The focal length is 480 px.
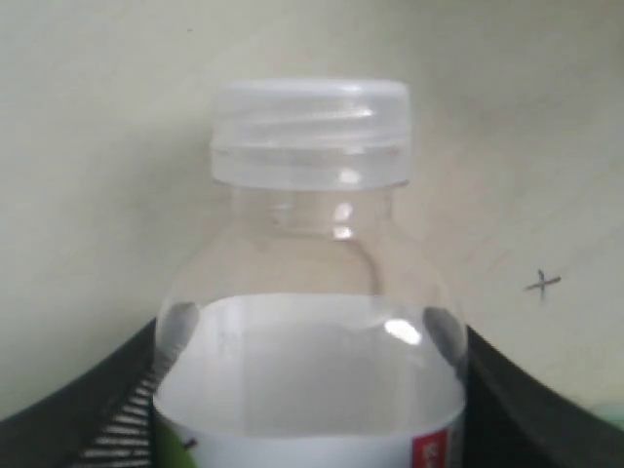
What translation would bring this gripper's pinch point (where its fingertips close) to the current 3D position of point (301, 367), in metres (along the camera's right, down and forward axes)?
(-0.003, -0.007, -0.041)

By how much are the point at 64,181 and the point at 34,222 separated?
16 millimetres

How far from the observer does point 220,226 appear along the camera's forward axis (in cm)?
13.5

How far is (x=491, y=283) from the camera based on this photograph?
13.4 cm

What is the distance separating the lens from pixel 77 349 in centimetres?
14.8

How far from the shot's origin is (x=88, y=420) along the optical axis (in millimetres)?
68

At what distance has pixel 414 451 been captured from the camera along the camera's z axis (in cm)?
7.4

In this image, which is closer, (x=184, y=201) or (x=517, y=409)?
(x=517, y=409)

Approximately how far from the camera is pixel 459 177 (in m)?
0.128

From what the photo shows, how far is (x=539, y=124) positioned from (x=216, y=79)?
84 mm

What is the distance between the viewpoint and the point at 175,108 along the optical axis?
0.128 m

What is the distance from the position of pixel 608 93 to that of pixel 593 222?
0.033m

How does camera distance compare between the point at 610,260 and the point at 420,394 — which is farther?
the point at 610,260

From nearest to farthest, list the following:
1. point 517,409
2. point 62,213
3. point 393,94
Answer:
point 517,409
point 393,94
point 62,213

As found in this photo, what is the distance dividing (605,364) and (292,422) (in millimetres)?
108

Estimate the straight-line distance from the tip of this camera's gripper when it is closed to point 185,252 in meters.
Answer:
0.046

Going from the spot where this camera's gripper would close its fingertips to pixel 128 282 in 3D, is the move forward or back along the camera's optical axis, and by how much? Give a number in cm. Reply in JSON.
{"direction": "forward", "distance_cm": 2.1}

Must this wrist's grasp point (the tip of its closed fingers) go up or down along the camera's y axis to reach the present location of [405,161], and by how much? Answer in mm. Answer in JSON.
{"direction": "up", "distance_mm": 44}

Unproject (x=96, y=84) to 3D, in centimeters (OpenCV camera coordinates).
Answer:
(-5.6, -3.4, 12.7)

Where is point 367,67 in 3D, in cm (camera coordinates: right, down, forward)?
(1.4, -3.7, 12.2)

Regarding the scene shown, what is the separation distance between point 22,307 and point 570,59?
16.6cm

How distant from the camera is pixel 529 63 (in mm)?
120

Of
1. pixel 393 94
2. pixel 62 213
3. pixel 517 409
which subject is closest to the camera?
pixel 517 409

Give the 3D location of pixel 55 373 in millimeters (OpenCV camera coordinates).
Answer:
(-79, 50, 150)

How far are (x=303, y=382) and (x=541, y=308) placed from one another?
87 millimetres

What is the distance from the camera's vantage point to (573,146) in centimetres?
12.4

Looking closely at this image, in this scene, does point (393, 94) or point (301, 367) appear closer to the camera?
point (301, 367)
